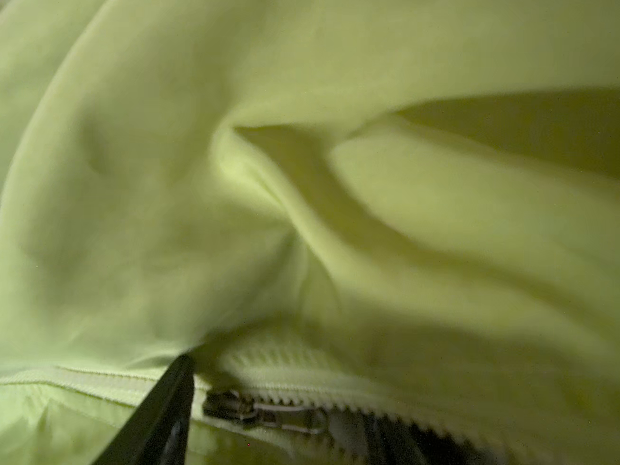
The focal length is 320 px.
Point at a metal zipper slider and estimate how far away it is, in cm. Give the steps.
Position in the image: (248, 412)
Edges: (204, 402), (328, 427)
Apparent size = sqrt((328 - 204)^2 + (427 - 402)^2) = 126 px
Real size: about 3.3 cm
Depth = focal length * real size / apparent size = 320 * 3.3 / 126 = 8.4 cm
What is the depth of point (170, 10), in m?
0.06
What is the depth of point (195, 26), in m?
0.06
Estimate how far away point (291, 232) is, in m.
0.08
